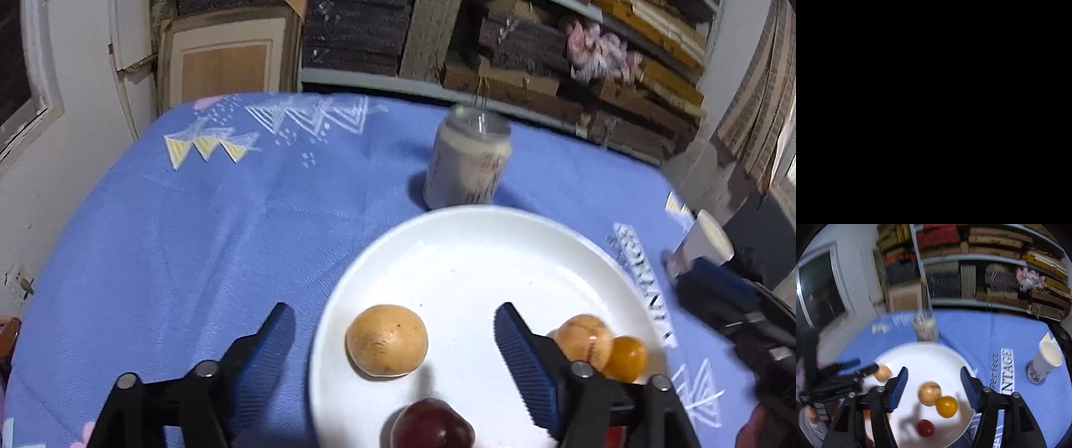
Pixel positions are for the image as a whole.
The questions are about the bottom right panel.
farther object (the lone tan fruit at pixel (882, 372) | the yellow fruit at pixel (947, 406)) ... lone tan fruit
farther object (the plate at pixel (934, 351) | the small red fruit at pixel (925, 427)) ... plate
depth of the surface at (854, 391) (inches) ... 4
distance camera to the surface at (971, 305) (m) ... 1.11
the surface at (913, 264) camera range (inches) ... 41
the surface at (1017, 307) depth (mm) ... 841
